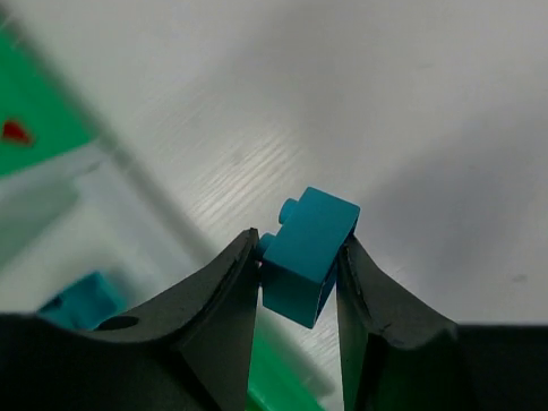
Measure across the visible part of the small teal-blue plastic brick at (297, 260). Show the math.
Physical span ≈ 4.1 cm
Edge pixels: (277, 312), (324, 193)
Apparent span = √((324 − 277)² + (312 − 193)²) = 128 px
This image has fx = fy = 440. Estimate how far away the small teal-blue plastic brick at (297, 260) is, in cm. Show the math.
Depth = focal length × physical span ÷ apparent span = 440 × 4.1 ÷ 128 = 14.1 cm
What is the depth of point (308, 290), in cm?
12.7
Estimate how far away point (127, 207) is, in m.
0.277
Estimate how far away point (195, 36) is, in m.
0.310
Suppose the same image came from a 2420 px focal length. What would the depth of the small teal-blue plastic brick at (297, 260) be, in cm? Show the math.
Depth = focal length × physical span ÷ apparent span = 2420 × 4.1 ÷ 128 = 77.5 cm
